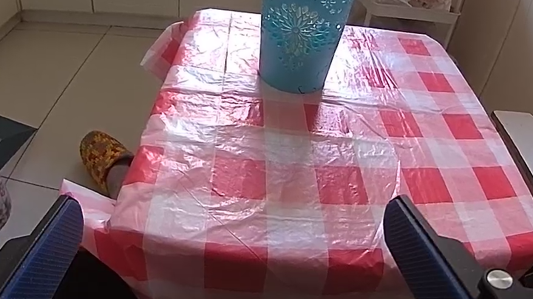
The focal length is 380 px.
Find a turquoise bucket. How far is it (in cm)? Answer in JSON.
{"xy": [305, 28], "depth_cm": 45.0}
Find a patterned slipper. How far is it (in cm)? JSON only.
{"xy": [104, 156], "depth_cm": 85.5}
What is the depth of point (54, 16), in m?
1.486
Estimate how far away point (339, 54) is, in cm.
62.0
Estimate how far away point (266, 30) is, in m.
0.490
